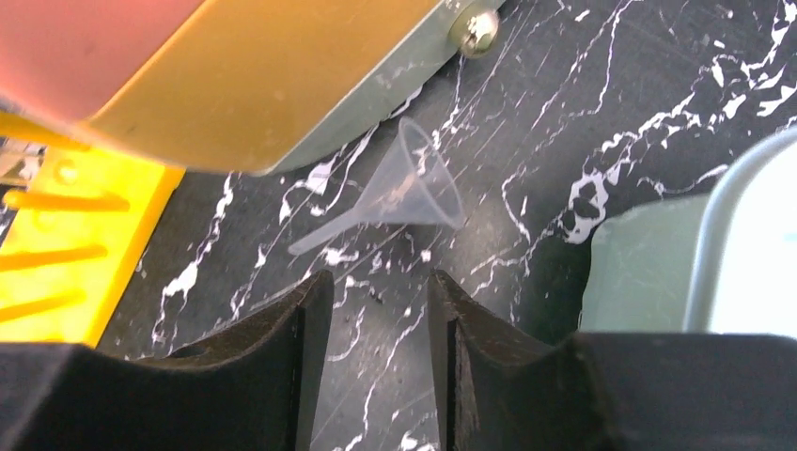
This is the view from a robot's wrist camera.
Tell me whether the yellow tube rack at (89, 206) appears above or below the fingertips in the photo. above
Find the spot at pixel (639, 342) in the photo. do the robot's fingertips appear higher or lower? higher
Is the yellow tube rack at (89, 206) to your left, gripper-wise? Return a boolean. true
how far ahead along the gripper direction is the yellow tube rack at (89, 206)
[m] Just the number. 0.070
